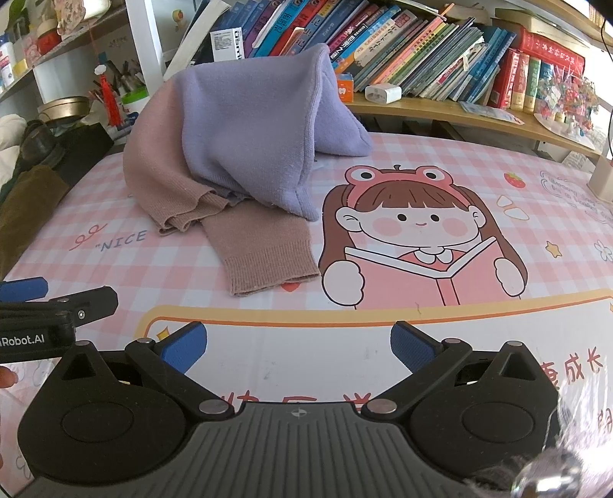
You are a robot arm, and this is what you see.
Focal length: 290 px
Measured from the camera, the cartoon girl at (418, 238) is 25.1cm away.
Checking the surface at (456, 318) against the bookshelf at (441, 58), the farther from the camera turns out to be the bookshelf at (441, 58).
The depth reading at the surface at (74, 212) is 34.6cm.
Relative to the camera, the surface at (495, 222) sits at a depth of 25.9cm.
